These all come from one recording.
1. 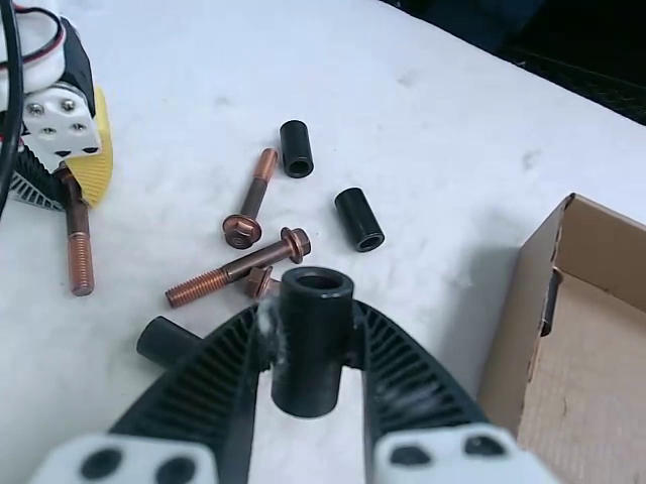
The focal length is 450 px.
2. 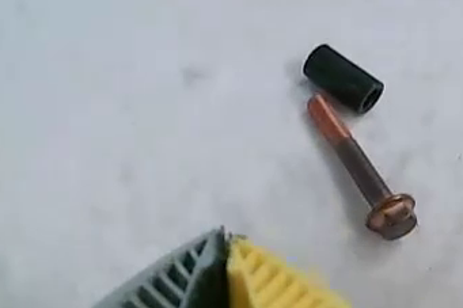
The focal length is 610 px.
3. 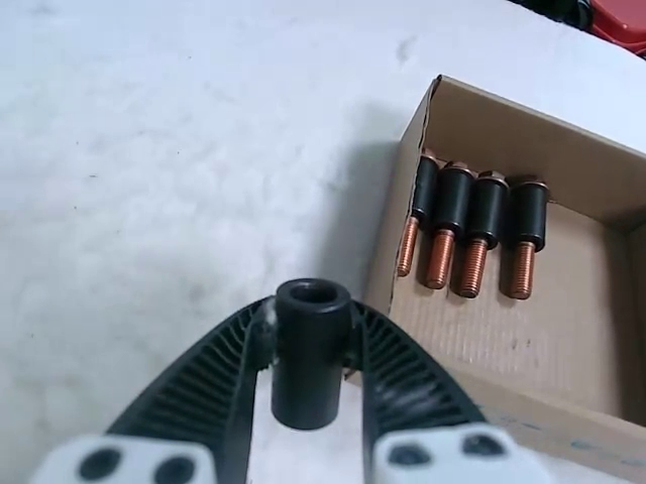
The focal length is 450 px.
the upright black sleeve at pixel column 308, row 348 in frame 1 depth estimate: 12.1cm.
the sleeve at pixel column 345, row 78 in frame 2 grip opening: 1.9cm.
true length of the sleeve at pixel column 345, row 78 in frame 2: 3.9cm.
